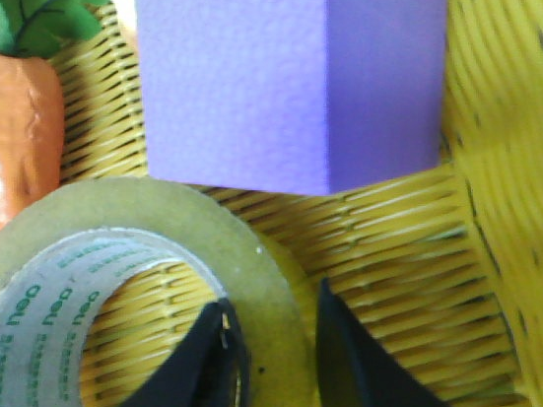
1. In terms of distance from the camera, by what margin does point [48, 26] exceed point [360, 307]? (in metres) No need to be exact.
Just about 0.04 metres.
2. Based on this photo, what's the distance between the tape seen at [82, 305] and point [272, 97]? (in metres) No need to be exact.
Best guess: 0.11 metres.
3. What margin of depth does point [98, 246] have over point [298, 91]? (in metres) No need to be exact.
0.04 metres.
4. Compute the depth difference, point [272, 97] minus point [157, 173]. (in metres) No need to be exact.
-0.02 metres.
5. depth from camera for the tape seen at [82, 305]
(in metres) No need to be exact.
It's roughly 0.16 metres from the lens.
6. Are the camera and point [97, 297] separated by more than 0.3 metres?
No
